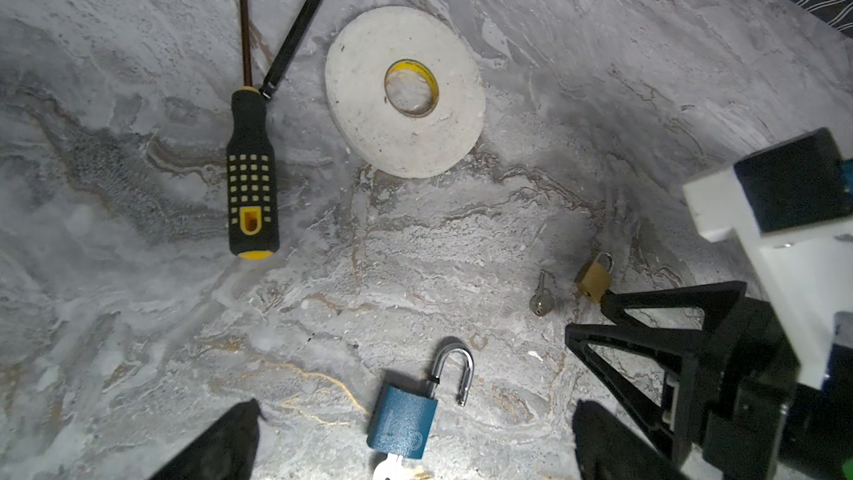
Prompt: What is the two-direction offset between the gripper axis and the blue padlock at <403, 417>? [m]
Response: 0.008 m to the left and 0.094 m down

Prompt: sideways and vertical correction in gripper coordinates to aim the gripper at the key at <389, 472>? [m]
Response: 0.017 m to the left and 0.125 m down

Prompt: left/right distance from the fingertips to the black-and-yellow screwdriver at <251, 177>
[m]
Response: 0.089 m to the left

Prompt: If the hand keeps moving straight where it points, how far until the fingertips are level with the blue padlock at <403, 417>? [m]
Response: 0.073 m

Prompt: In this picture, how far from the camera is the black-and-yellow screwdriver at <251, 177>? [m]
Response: 0.180 m

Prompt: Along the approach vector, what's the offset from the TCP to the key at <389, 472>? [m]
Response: 0.061 m

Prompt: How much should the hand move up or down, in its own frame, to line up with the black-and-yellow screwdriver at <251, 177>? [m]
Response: 0.035 m up

